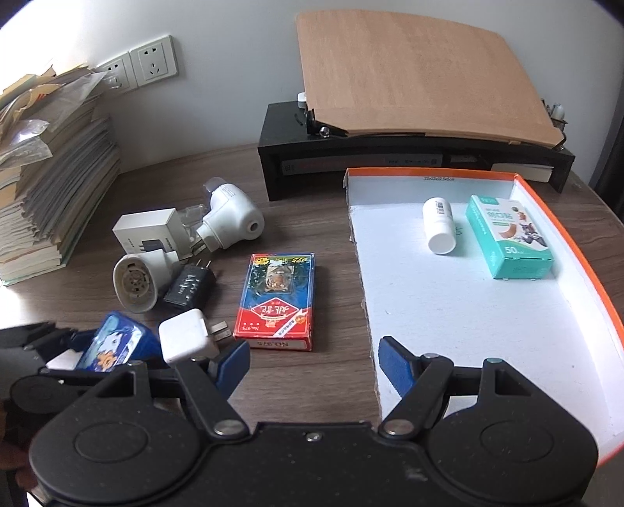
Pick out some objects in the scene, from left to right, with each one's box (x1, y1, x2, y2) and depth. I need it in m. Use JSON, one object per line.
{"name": "blue cartoon box", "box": [76, 311, 162, 372], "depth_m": 0.192}
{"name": "small white box", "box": [113, 208, 191, 259], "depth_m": 0.256}
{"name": "white plastic device", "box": [113, 249, 181, 313], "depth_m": 0.229}
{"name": "white plastic device", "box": [159, 309, 219, 364], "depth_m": 0.200}
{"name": "black power adapter", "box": [163, 260, 216, 312], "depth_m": 0.242}
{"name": "white plastic device", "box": [197, 177, 265, 252], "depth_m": 0.269}
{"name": "red playing card box", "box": [233, 253, 315, 351], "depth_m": 0.221}
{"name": "wooden board", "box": [296, 10, 562, 147], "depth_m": 0.302}
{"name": "white plastic device", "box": [298, 92, 307, 109], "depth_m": 0.369}
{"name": "white cardboard tray", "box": [345, 168, 624, 462], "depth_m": 0.237}
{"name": "white plastic device", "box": [422, 197, 456, 254], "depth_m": 0.251}
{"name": "teal bandage box", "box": [466, 195, 553, 279], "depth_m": 0.226}

